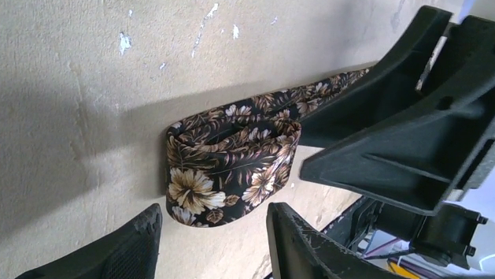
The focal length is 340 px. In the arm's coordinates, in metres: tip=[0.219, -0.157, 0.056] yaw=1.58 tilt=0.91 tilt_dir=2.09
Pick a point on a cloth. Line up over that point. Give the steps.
Cloth: at (232, 143)
Where the gripper would land: (178, 188)
Error right in the picture ≈ 0.033 m
Error up in the picture ≈ 0.016 m
Picture right, in the arm's axes = (cos(yaw), sin(yaw)) = (cos(1.58), sin(1.58)) = (-0.009, 1.000)
Picture up, in the arm's axes = (-sin(yaw), cos(yaw)) = (-1.000, -0.009)
Move = error right * picture right + error up * picture up = 0.033 * (-0.009, 1.000) + 0.016 * (-1.000, -0.009) = (-0.016, 0.033) m
Goal = tip + move = (0.219, -0.157) + (-0.016, 0.033) = (0.203, -0.124) m
Distance to move = sqrt((-0.016)^2 + 0.033^2) = 0.037 m
Already lined up (within 0.02 m)? 0.037 >= 0.02, so no
